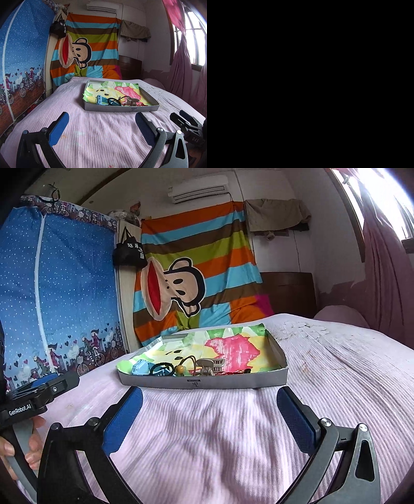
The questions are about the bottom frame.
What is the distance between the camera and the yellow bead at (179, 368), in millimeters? I'd say 318 mm.
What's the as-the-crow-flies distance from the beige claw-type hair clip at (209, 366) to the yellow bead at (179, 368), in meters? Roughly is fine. Estimated: 0.07 m.
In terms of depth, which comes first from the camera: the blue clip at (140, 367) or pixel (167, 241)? Going with the blue clip at (140, 367).
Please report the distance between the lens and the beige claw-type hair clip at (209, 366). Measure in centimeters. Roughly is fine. It's 29 cm away.
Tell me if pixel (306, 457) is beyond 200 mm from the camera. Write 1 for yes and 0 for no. 0
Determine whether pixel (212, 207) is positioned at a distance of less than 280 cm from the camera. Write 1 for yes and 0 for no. 1
